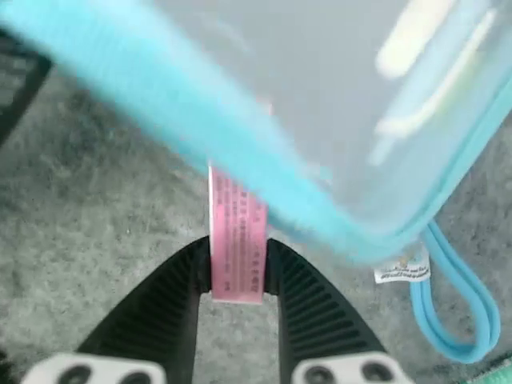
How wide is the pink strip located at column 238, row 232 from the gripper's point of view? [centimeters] About 2 cm.
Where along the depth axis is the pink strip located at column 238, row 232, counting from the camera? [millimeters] About 117 mm.
